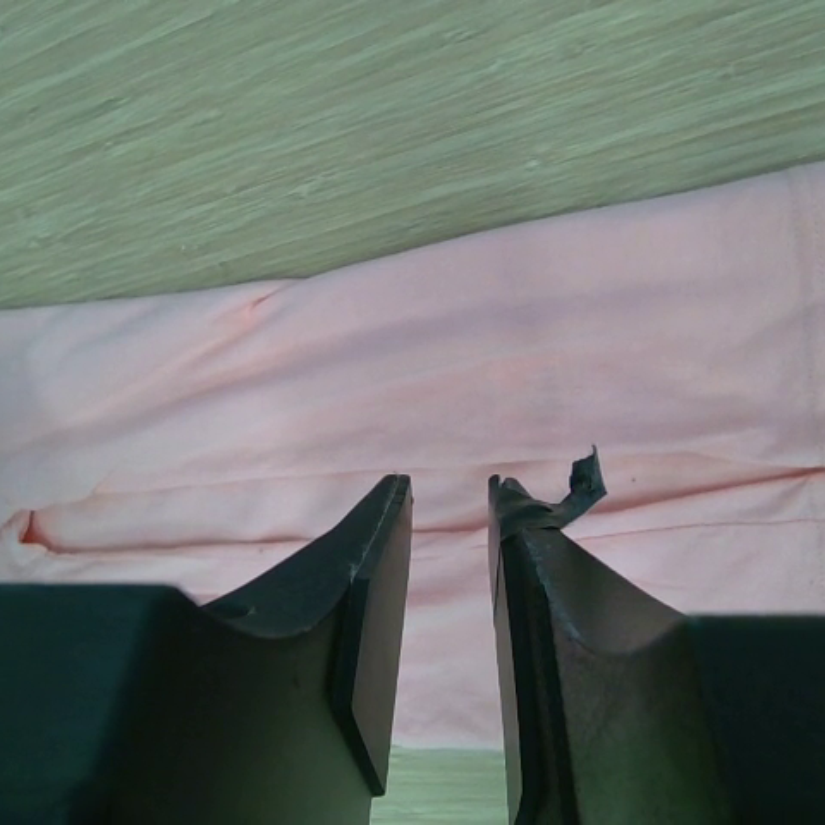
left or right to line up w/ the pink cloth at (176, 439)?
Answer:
With respect to the fingers, the pink cloth is located on the left.
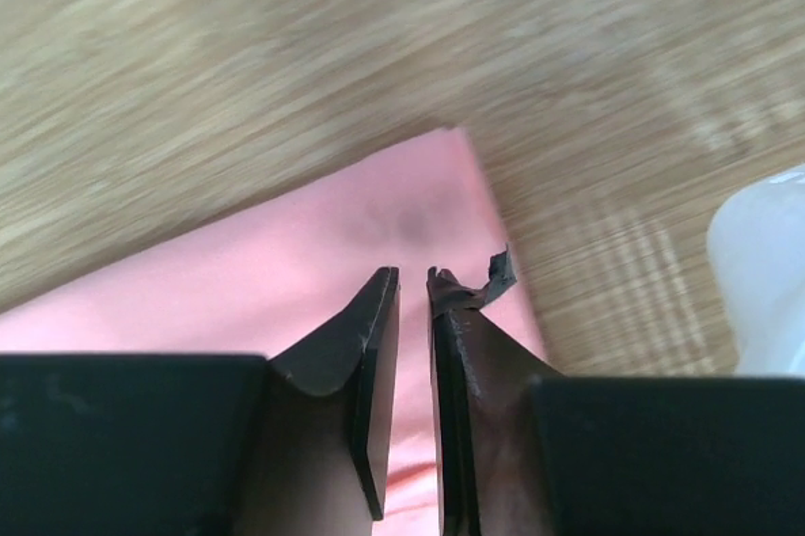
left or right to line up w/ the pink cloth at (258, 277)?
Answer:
With respect to the fingers, the pink cloth is located on the left.
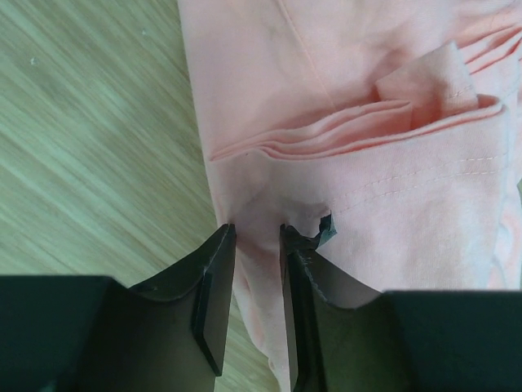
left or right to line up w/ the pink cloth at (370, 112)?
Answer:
With respect to the fingers, the pink cloth is located on the right.
